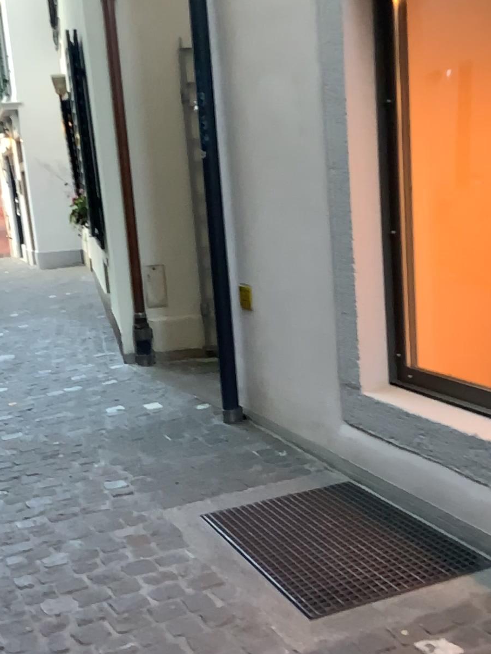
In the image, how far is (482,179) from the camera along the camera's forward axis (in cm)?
342

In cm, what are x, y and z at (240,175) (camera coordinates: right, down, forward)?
(-2, -71, 412)

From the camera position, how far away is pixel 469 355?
3510 mm

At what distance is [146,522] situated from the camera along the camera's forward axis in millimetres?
3241

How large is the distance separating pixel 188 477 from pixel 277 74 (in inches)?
68.6

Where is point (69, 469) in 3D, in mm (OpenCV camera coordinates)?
(-800, 648, 3924)

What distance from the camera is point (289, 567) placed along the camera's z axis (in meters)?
2.76

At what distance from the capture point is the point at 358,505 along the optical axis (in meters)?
3.26

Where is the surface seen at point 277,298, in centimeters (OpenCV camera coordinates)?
(15, -13, 395)

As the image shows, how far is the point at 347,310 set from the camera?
339cm

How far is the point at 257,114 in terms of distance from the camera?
12.7 ft

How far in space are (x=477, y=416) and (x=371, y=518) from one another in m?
0.58

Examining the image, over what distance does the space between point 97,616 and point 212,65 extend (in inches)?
107

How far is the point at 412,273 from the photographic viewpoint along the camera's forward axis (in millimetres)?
3369

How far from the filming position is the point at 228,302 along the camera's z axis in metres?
4.39
